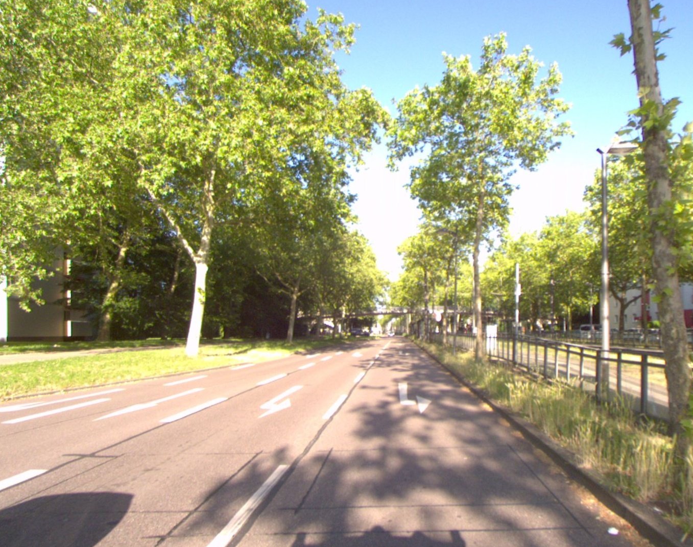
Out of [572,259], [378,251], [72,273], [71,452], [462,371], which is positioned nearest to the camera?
[71,452]

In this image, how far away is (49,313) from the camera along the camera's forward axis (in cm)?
4202

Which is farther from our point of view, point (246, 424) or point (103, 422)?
point (103, 422)

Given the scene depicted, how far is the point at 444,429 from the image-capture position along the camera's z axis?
7363mm

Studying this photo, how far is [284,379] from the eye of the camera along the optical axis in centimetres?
1626

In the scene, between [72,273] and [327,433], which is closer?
[327,433]

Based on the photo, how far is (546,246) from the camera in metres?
41.4

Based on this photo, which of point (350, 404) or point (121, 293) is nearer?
point (350, 404)

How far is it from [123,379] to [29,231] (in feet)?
21.1

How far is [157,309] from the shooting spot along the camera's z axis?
3888 centimetres

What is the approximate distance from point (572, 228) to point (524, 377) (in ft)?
104

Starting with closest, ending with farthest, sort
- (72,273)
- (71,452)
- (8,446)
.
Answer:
(71,452) → (8,446) → (72,273)

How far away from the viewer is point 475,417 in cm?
813

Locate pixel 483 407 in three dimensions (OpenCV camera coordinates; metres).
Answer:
(2.77, 2.70, 8.93)

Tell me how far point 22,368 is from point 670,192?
18280mm

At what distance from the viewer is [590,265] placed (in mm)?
41243

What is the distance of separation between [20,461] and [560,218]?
4202 cm

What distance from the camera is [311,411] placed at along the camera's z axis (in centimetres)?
982

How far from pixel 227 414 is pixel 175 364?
11719mm

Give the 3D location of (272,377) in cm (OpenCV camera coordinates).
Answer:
(-277, 395, 1749)

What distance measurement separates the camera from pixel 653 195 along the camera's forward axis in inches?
165

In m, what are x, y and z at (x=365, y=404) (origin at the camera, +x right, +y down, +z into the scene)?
(0.45, 3.00, 10.34)

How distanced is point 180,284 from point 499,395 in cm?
3653
